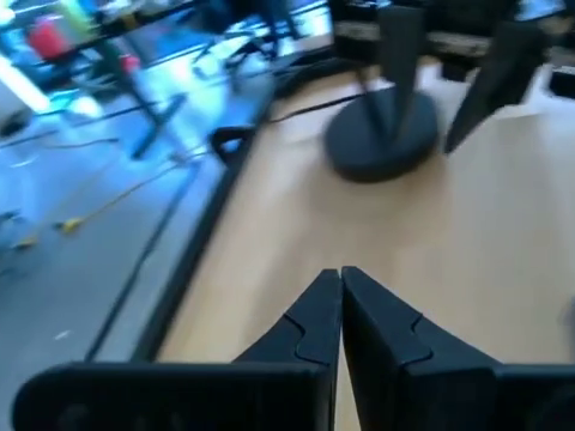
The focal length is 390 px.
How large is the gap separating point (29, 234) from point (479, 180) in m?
3.368

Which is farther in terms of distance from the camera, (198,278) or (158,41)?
(158,41)

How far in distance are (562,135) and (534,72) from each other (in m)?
0.217

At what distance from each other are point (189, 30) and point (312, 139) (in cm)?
362.4

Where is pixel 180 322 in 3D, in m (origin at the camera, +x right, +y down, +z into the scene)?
(-0.122, 0.123, 0.448)

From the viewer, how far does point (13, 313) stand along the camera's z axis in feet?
7.798

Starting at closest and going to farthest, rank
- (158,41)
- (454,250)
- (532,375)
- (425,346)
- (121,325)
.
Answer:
(532,375), (425,346), (454,250), (121,325), (158,41)

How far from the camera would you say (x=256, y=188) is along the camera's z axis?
55.2 cm

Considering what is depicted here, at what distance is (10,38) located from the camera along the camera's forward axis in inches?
157.87

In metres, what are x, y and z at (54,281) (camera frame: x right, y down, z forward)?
(-1.417, 0.406, 2.411)

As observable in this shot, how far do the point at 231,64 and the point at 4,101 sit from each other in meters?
2.971

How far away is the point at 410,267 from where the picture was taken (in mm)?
365

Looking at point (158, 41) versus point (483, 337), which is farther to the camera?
point (158, 41)

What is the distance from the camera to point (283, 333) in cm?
6.8

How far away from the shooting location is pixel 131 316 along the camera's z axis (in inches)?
74.74

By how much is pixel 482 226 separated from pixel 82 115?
15.590 ft

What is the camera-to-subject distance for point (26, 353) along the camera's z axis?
207.0cm

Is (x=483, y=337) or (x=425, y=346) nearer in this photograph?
(x=425, y=346)

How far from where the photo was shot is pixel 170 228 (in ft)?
7.366

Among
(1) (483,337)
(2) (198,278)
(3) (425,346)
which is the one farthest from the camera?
(2) (198,278)

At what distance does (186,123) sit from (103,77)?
187.9cm

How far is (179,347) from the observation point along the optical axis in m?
0.424

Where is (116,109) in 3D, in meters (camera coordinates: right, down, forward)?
(-1.704, -1.060, 3.959)
